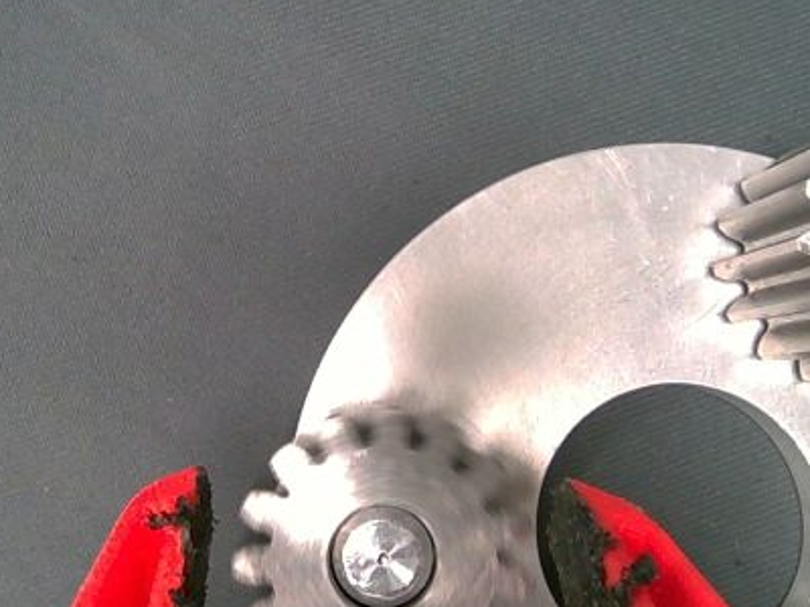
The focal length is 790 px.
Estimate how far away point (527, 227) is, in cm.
13.9
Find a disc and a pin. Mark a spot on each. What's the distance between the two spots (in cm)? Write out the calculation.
Disc: pixel (561, 306), depth ≈ 13.7 cm
Pin: pixel (379, 555), depth ≈ 10.8 cm
Difference in the image plane ≈ 4.9 cm
Depth difference = 13.7 - 10.8 = 2.9 cm
Distance = √(difference in the image plane² + depth difference²) = √(4.9² + 2.9²) = 5.7 cm
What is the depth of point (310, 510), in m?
0.111
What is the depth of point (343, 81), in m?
0.150
